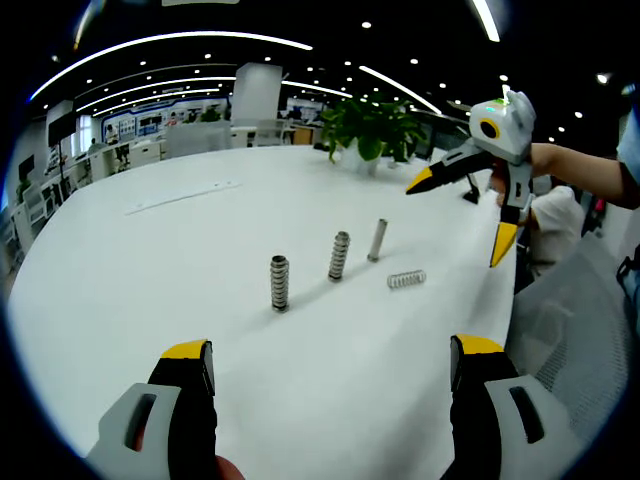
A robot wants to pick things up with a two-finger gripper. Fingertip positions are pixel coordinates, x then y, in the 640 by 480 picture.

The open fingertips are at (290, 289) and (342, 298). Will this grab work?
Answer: No

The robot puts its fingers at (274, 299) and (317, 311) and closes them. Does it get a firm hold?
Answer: No

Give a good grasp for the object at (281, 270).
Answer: [[267, 268], [293, 308]]

